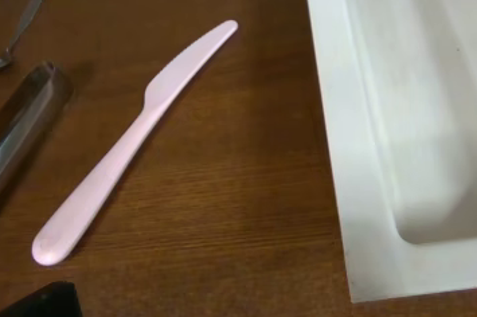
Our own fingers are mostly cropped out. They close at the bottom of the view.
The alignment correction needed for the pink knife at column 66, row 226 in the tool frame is 11 cm to the left and 6 cm down.
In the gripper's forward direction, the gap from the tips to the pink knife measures 11 cm.
